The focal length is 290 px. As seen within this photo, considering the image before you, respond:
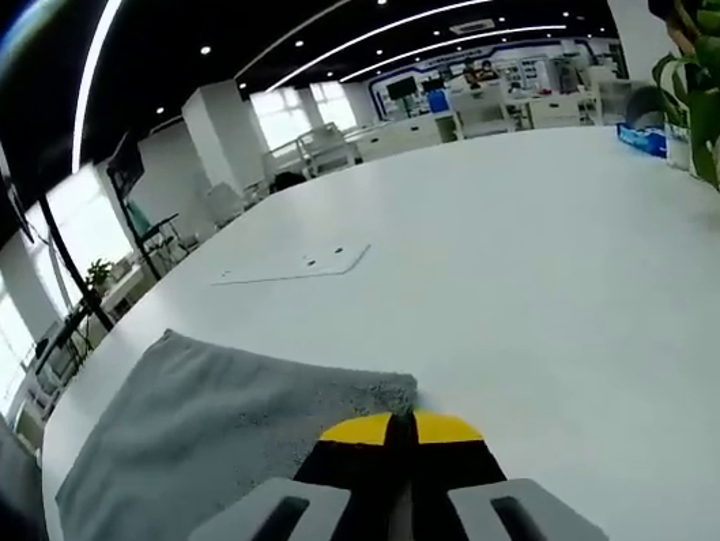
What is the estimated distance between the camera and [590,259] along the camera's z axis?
0.516 feet

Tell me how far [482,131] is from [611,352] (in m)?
2.438

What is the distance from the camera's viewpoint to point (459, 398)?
123mm

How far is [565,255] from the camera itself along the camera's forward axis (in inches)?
6.81

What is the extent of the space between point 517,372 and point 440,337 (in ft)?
0.173

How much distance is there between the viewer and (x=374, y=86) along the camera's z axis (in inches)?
231.62

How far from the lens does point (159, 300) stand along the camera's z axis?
1.739 feet

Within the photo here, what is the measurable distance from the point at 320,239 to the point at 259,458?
30.0 cm

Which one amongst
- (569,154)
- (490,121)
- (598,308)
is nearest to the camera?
(598,308)

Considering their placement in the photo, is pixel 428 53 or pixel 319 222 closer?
pixel 319 222

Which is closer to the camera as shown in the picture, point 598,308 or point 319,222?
point 598,308

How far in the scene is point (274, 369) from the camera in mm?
178

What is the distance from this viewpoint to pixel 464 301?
180 millimetres

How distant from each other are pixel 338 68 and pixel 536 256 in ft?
23.532

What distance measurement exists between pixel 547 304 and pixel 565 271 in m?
0.036

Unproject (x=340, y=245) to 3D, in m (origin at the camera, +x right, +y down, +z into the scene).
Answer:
(-0.023, -0.029, 0.341)

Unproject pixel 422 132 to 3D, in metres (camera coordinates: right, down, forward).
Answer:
(0.511, -1.196, 2.262)

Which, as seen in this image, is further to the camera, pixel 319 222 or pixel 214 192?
pixel 214 192

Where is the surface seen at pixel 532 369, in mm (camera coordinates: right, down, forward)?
(83, 48, 117)

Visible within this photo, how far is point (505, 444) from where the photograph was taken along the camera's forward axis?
0.306ft

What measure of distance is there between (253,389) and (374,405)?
0.300 ft

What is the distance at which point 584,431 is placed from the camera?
0.257 feet

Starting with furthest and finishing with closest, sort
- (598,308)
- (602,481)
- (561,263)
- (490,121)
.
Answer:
(490,121) → (561,263) → (598,308) → (602,481)
